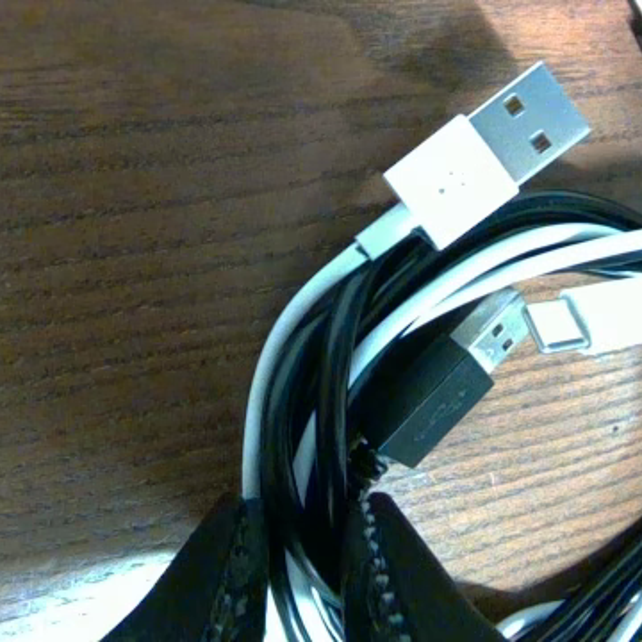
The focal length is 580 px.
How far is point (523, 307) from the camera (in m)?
0.089
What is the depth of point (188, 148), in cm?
8.1
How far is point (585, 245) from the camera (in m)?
0.092
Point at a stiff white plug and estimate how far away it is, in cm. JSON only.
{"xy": [491, 152], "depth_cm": 7.9}
